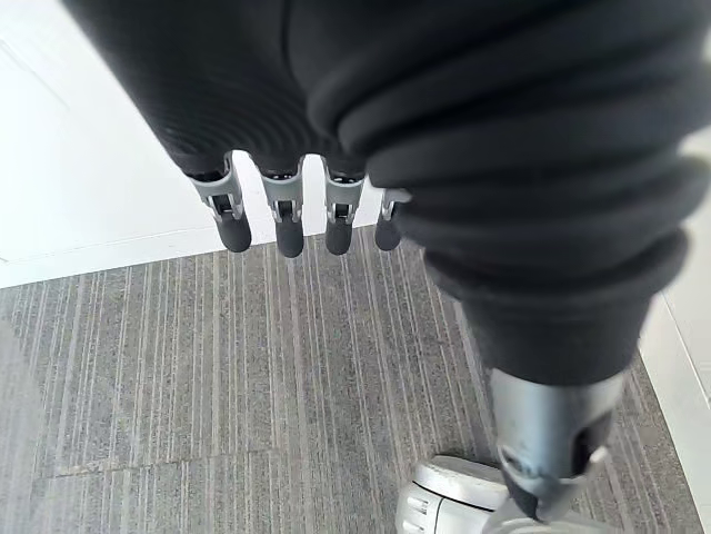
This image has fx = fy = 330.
**Any grey striped carpet in view? Yes or no?**
yes

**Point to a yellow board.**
I can't see the yellow board here.

